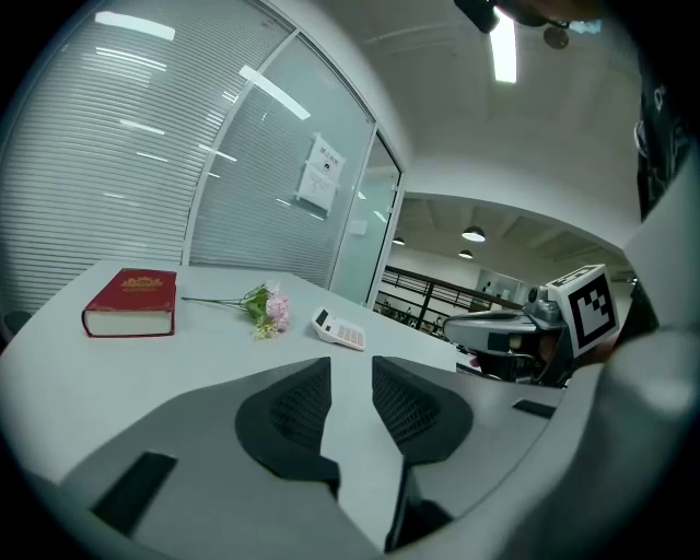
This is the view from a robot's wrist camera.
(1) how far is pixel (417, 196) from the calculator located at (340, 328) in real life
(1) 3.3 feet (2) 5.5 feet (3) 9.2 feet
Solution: 3
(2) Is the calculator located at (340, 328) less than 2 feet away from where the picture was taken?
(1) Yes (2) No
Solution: 1
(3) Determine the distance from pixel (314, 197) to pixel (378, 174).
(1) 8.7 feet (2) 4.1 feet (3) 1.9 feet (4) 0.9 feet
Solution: 2
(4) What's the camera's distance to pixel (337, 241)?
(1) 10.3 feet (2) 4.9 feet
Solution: 2
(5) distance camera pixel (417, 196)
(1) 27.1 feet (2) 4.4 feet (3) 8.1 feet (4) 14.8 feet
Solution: 3
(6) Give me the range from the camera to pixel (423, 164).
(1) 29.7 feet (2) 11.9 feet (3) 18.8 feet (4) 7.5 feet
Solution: 4
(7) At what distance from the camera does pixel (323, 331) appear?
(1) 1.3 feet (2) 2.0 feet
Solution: 1
